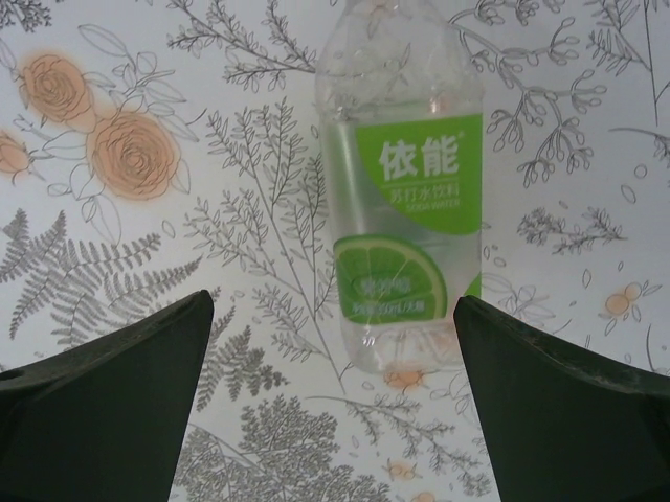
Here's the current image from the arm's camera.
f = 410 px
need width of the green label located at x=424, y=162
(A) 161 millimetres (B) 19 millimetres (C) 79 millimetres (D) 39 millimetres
(D)

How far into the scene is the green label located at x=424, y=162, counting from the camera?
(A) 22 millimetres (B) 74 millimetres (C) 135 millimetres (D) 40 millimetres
(C)

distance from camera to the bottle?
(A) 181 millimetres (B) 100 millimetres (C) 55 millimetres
(A)

